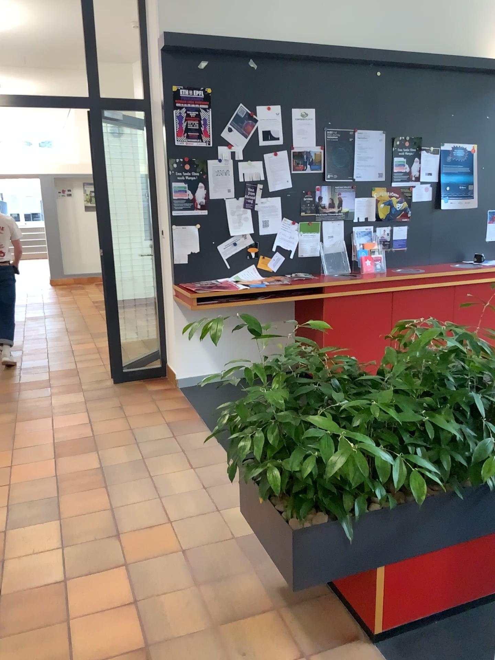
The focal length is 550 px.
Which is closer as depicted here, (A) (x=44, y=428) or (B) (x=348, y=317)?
(A) (x=44, y=428)

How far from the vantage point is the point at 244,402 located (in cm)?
189

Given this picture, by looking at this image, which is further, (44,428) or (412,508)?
(44,428)

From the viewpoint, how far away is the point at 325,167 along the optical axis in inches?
187

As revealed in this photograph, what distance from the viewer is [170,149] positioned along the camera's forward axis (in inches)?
167

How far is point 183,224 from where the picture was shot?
4414 millimetres

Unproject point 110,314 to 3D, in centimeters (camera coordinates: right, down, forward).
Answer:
(-116, -7, 470)

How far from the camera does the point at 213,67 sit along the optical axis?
4.24 m

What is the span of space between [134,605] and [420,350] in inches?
57.4

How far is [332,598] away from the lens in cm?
214

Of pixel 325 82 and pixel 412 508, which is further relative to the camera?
pixel 325 82

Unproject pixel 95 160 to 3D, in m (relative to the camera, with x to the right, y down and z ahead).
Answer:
(-1.25, -1.34, 4.53)

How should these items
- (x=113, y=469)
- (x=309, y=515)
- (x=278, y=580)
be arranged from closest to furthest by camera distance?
(x=309, y=515), (x=278, y=580), (x=113, y=469)

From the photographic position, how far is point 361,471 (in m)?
1.52

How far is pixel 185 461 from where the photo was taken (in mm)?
3303

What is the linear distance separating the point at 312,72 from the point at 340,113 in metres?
0.41

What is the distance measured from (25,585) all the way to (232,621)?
0.89m

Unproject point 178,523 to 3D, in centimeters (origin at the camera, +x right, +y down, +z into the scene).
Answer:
(-33, 98, 267)

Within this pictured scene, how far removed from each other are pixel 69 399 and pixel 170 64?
2704mm

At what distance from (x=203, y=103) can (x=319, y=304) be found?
1.84 metres

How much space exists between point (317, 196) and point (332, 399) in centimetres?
316

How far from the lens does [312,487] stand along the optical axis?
1691mm

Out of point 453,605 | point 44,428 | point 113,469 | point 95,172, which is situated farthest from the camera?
point 95,172
